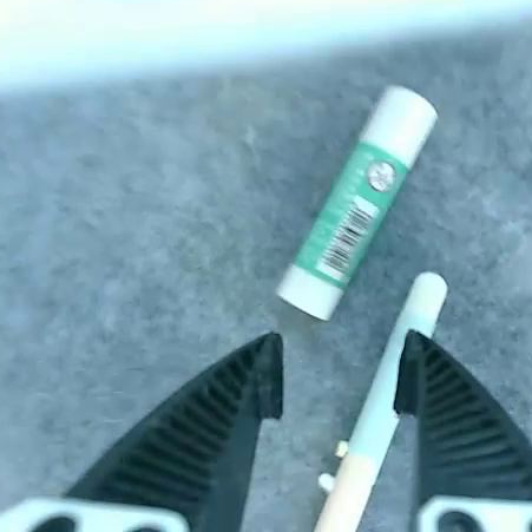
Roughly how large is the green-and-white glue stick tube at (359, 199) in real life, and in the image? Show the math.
True size ≈ 8.3 cm
Edges: (300, 308), (417, 94)
Apparent size = √((417 − 300)² + (308 − 94)²) = 244 px
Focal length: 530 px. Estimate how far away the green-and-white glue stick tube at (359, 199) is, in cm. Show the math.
Distance from the camera = focal length × true size / apparent size = 530 × 8.3 / 244 = 18.0 cm
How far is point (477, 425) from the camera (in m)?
0.097
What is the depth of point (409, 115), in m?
0.181
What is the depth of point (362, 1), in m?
0.214
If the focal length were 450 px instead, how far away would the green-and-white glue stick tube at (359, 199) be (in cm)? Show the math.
Distance from the camera = focal length × true size / apparent size = 450 × 8.3 / 244 = 15.3 cm
